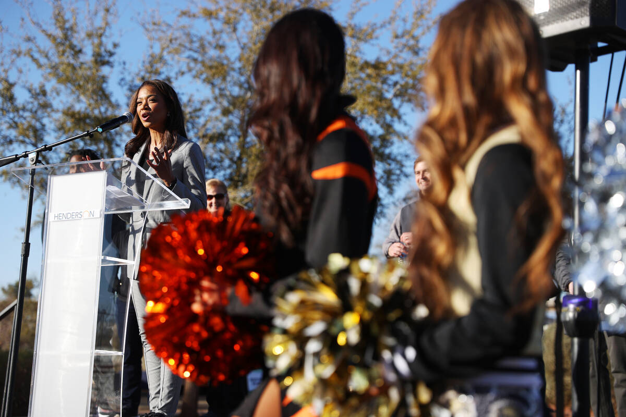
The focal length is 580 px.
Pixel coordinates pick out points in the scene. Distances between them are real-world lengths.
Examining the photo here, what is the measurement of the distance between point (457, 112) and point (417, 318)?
0.48m

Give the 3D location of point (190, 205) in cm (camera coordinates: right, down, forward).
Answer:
(-72, -2, 337)

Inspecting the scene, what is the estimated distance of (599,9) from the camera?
2664 millimetres

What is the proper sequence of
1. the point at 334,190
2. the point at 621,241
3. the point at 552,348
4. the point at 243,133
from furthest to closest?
the point at 243,133, the point at 552,348, the point at 621,241, the point at 334,190

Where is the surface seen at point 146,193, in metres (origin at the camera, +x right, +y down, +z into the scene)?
(-1.03, -0.10, 3.58)

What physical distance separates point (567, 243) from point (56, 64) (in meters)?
15.8

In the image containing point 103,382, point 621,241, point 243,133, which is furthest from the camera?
point 243,133

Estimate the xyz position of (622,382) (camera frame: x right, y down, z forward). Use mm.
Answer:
(2371, 1335, 4434)

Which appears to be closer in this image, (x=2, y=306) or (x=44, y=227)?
(x=44, y=227)

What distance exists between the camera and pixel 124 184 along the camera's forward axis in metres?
3.38

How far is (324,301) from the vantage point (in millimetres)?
1233

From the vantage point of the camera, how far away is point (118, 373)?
335 centimetres

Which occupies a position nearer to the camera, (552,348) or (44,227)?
(44,227)

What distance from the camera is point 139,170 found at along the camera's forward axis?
11.7ft

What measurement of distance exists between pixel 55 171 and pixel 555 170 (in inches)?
118

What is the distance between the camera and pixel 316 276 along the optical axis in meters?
1.30

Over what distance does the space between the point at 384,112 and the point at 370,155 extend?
50.8 ft

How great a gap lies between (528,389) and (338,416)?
42 centimetres

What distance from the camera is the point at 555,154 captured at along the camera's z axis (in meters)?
1.24

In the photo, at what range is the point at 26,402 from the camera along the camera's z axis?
853 cm

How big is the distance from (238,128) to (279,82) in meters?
15.3

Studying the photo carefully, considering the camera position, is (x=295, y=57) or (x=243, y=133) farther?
(x=243, y=133)

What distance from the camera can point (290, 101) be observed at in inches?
63.6
